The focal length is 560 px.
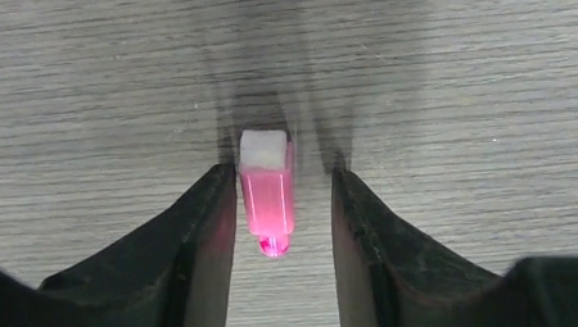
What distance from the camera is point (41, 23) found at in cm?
12.2

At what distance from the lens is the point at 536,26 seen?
0.120 metres

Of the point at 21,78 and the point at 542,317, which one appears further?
the point at 21,78

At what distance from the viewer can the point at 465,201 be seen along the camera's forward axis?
15.9cm

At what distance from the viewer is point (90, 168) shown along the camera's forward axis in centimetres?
15.3

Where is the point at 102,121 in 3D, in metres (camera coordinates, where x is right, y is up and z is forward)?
(-0.048, 0.011, 0.141)

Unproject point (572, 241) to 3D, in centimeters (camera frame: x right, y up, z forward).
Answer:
(8.6, -2.4, 17.0)

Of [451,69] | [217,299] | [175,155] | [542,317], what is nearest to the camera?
[542,317]

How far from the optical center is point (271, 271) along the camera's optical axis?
0.601 feet

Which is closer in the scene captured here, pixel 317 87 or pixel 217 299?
pixel 217 299

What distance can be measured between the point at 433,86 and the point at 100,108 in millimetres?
82

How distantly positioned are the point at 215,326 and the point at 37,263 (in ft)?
0.344

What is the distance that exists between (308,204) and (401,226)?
6.3cm

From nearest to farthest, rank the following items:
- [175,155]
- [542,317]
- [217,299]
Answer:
[542,317] → [217,299] → [175,155]

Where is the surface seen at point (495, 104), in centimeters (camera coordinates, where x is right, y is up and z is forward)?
(5.1, 1.5, 13.5)

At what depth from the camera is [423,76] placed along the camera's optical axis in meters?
0.130

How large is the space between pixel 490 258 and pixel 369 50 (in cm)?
8.8

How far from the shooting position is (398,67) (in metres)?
0.128

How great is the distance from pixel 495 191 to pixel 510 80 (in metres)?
0.038

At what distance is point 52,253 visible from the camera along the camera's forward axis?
179 millimetres

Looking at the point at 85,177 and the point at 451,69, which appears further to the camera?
the point at 85,177

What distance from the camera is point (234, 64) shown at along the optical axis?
128 mm

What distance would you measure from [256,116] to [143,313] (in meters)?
0.088
